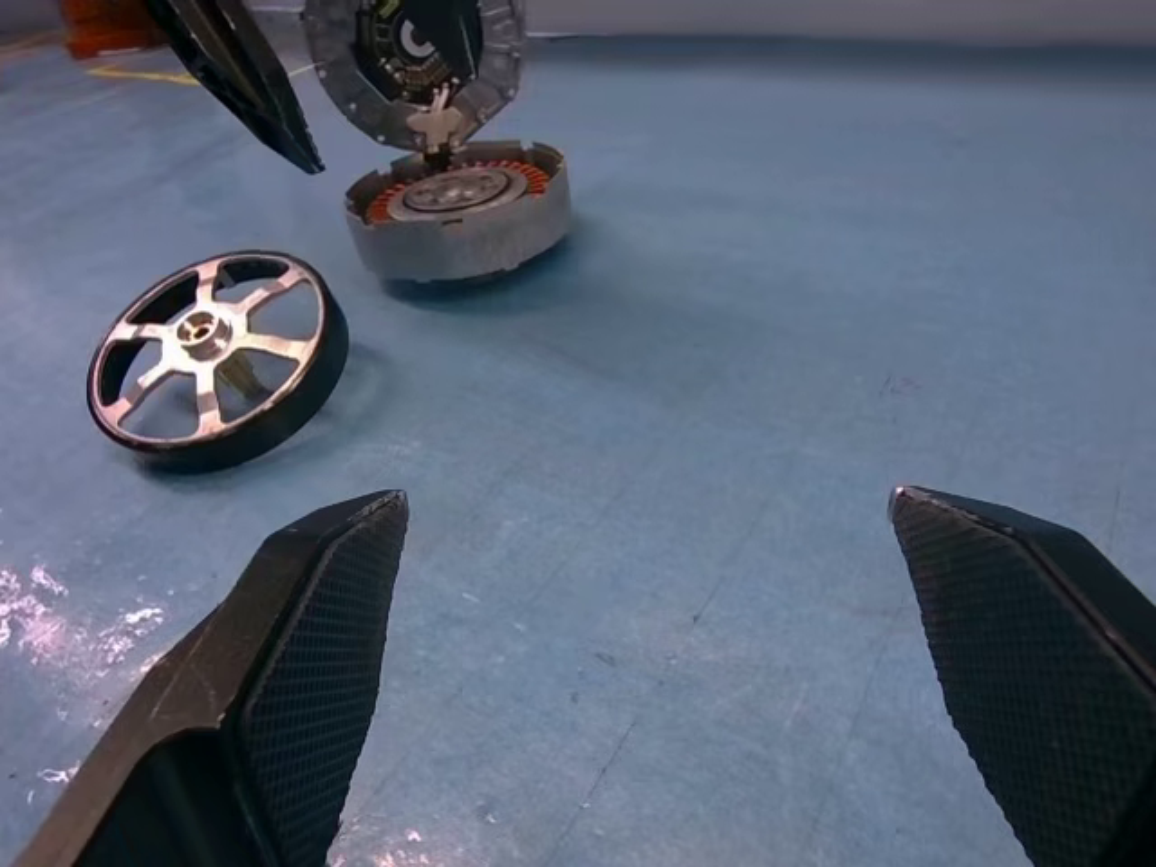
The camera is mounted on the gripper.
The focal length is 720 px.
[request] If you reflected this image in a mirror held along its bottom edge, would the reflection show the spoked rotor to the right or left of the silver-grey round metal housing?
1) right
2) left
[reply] 2) left
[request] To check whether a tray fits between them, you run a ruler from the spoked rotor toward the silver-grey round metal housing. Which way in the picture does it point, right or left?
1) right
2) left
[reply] 1) right
